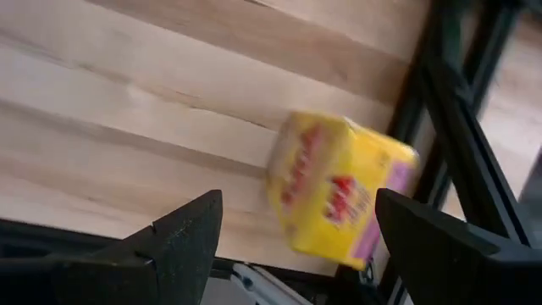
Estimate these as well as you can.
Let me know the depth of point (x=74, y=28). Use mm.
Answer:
~207 millimetres
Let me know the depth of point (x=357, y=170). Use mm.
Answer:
~135 millimetres
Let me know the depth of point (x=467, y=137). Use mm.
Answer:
~180 millimetres
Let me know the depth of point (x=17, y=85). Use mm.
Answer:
~209 millimetres
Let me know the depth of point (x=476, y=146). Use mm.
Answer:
~178 millimetres
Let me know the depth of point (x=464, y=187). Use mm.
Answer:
~172 millimetres
